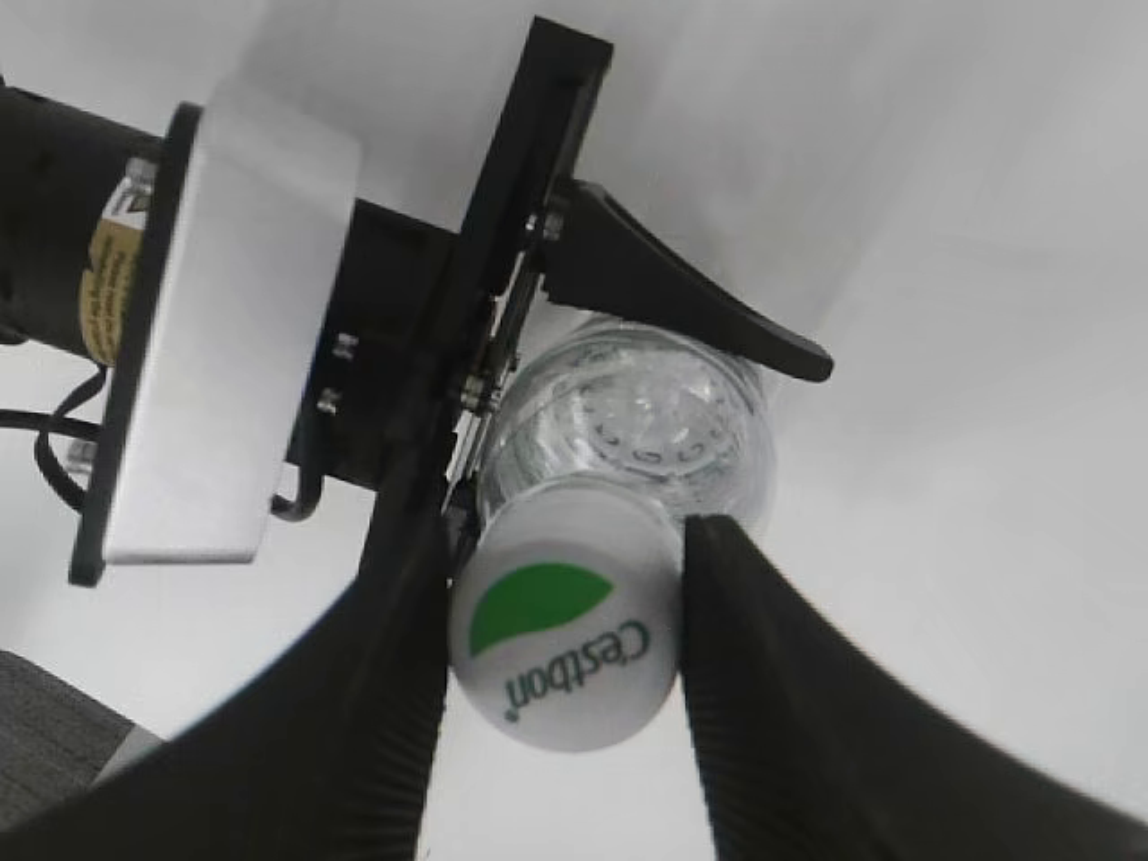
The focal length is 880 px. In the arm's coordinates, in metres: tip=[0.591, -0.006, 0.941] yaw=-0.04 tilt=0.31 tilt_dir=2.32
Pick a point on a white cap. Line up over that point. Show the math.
White cap: at (565, 648)
Spot straight below the gripper: (570, 582)
Offset right in the picture ~ 0.003 m
Offset up in the picture ~ -0.002 m
Picture right, in the arm's axes = (cos(yaw), sin(yaw)) = (cos(-0.04), sin(-0.04)) = (0.999, -0.040)
Picture up, in the arm's axes = (-sin(yaw), cos(yaw)) = (0.040, 0.999)
Move = offset right * picture right + offset up * picture up = 0.003 * (0.999, -0.040) + (-0.002) * (0.040, 0.999) = (0.003, -0.002) m
New position = tip + move = (0.591, -0.006) + (0.003, -0.002) = (0.594, -0.008) m
Length of the move = sqrt(0.003**2 + (-0.002)**2) = 0.004 m
Lined up before moving (within 0.02 m)? 0.004 < 0.02, so yes
